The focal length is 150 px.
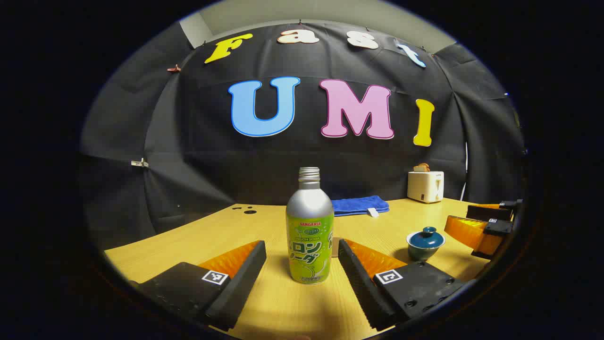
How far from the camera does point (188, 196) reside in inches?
23.16

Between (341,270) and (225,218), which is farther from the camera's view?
(225,218)

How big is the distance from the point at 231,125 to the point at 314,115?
37.2 centimetres

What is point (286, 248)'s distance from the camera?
1.069 feet

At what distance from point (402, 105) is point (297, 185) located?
2.380 feet

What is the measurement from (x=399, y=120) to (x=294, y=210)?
746mm

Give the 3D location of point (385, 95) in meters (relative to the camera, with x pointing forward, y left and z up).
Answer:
(0.560, -0.409, 0.427)

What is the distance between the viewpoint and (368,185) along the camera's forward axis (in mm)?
697

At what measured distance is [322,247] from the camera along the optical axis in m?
0.176

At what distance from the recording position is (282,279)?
0.659 feet

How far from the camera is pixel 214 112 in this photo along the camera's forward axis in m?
0.575

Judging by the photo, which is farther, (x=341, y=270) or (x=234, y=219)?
(x=234, y=219)

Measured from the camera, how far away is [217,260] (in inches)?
3.53

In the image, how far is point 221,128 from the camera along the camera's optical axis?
599 millimetres

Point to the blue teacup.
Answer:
[425,243]

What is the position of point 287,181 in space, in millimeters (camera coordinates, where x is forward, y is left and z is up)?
(683, 65, -47)

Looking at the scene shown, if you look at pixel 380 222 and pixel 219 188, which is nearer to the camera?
pixel 380 222

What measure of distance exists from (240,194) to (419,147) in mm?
991
